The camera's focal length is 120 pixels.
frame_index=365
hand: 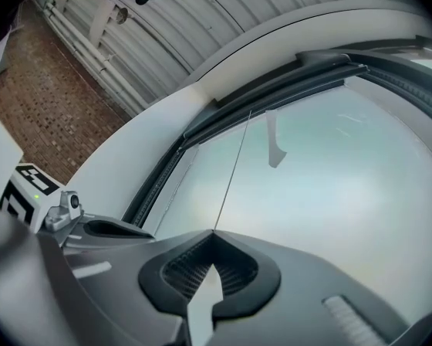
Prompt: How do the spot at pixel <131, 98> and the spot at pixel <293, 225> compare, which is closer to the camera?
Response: the spot at pixel <293, 225>

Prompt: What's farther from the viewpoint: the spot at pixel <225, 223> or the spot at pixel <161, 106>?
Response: the spot at pixel <161, 106>

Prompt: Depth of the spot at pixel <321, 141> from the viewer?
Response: about 0.202 m

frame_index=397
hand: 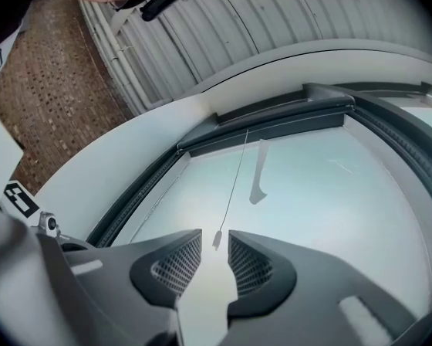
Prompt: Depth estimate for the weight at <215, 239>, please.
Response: about 0.224 m

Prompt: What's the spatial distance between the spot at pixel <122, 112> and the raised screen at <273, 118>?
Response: about 1.829 m

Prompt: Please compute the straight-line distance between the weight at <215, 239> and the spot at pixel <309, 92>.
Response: about 1.099 m

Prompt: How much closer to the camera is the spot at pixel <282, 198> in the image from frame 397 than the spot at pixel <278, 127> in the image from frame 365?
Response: 0.095 m

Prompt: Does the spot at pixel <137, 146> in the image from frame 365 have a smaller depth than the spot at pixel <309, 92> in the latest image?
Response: yes

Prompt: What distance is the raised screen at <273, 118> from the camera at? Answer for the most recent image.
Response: about 0.366 m

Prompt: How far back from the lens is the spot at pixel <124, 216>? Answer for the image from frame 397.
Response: about 0.327 m

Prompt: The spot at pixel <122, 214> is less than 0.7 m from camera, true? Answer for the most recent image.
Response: yes

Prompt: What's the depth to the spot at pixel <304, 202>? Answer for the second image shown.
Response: about 0.198 m

